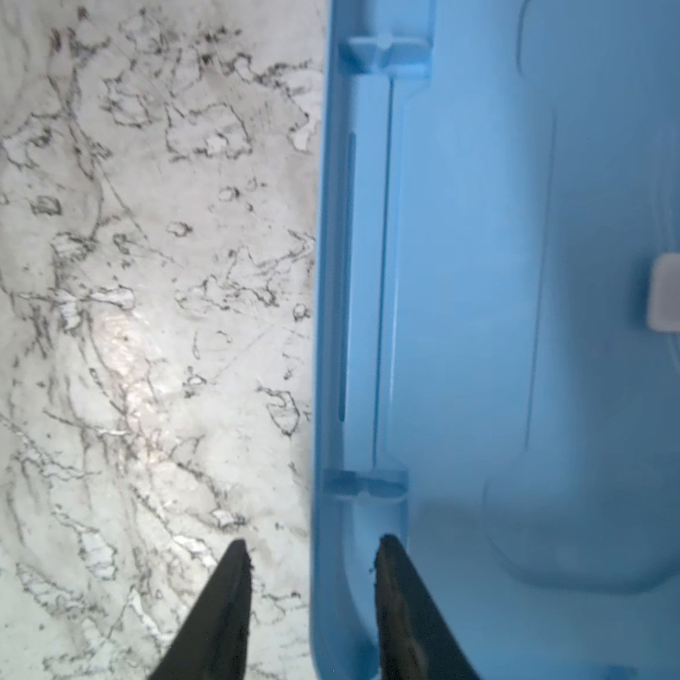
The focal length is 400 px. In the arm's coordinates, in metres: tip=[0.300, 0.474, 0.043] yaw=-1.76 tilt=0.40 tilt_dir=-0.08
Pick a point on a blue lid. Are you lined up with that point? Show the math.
Blue lid: pixel (626, 486)
Where the gripper would land: (304, 524)
Error right in the image ≈ 0.087 m
Error up in the image ≈ 0.012 m
Image right, in the arm's axes = (cos(yaw), sin(yaw)) = (cos(-1.76), sin(-1.76)) = (-0.188, -0.982)
Image up, in the arm's axes = (-sin(yaw), cos(yaw)) = (0.982, -0.188)
Move = error right · image right + error up · image up = 0.087 · (-0.188, -0.982) + 0.012 · (0.982, -0.188) = (-0.005, -0.088) m
New position = tip + move = (0.300, 0.474) + (-0.005, -0.088) = (0.295, 0.386) m
Distance to move = √((-0.005)² + (-0.088)²) = 0.088 m
Lined up (within 0.02 m)? 0.088 ≥ 0.02, so no
